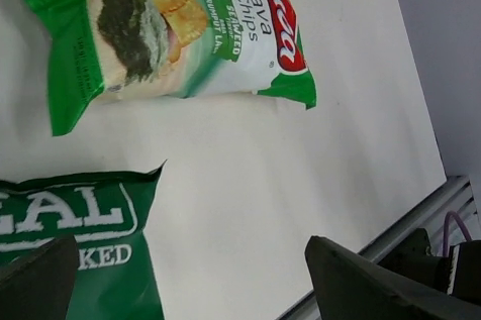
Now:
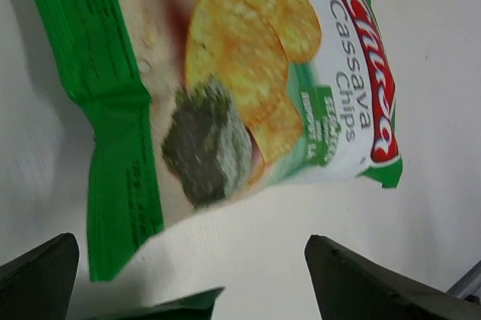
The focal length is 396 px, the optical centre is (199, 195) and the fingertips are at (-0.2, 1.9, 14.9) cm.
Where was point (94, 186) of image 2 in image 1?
[51, 67]
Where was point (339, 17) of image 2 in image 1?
out of view
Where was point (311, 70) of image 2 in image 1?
out of view
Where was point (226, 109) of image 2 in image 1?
[144, 0]
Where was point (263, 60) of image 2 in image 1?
out of view
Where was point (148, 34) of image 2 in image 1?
out of view
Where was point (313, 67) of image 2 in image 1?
out of view
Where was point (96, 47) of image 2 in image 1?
out of view
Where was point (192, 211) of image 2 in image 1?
[125, 76]
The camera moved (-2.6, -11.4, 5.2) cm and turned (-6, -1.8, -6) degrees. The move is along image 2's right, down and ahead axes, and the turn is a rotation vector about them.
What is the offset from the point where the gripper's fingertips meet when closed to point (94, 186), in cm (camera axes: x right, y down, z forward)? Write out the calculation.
Match in image 1: (51, 67)
Lens distortion: small
Corrected for the turn = (51, 67) rotated by (6, 1.8, 6) degrees = (76, 6)
Shift in y = 6 - 186 = -180 px
Pixels from centre = 6 - 195 = -189 px
Depth = (focal length · move down - pixels from centre · move ahead) / shift = (396 · (-11.4) - (-189) · 5.2) / (-180) = (-4514.4 - (-982.8)) / (-180) = -3531.6 / (-180) = 19.6 cm
Right of the camera = (x - centre x) · depth / focal length = (94 - 199) · 19.6 / 396 = -5.2 cm
Down from the camera = (y - centre y) · depth / focal length = (186 - 195) · 19.6 / 396 = -0.4 cm
Offset = (right, down, depth) - fingertips = (-5.2, -0.4, 19.6) - (-0.2, 1.9, 14.9) = (-5.0, -2.3, 4.7) cm
Between the fingers? no
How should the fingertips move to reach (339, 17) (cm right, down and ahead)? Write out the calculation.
Match in image 1: out of view, so can't triangulate
Depth ≈ 25.1 cm
Right of the camera = (x - centre x) · depth / focal length = (339 - 199) · 25.1 / 396 = 8.9 cm
Down from the camera = (y - centre y) · depth / focal length = (17 - 195) · 25.1 / 396 = -11.3 cm
Offset = (right, down, depth) - fingertips = (8.9, -11.3, 25.1) - (-0.2, 1.9, 14.9) = (9.1, -13.2, 10.2) cm
Between the fingers? no
